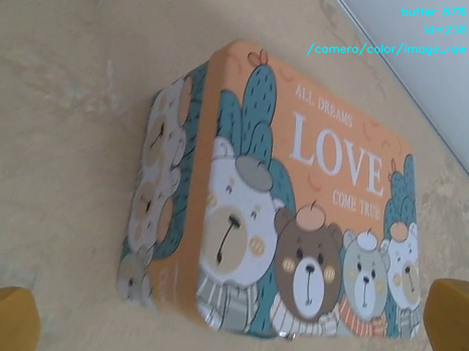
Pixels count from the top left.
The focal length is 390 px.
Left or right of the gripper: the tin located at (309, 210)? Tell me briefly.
right
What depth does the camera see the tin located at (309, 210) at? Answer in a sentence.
It's roughly 194 mm from the lens.
